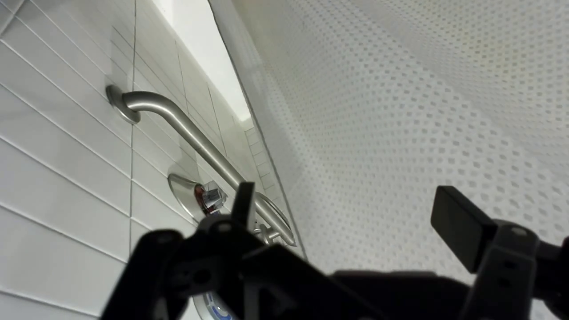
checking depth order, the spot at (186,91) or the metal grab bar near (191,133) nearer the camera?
The metal grab bar near (191,133).
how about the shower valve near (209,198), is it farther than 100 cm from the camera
No.
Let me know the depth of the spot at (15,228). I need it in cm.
30.5 cm.
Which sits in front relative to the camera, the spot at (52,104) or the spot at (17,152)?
The spot at (17,152).
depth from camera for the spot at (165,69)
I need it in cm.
99.5 cm.
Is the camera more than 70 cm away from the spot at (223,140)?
Yes.
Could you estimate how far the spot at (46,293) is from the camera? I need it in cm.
30.3 cm.
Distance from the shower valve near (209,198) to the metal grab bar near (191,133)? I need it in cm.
14.2 cm.
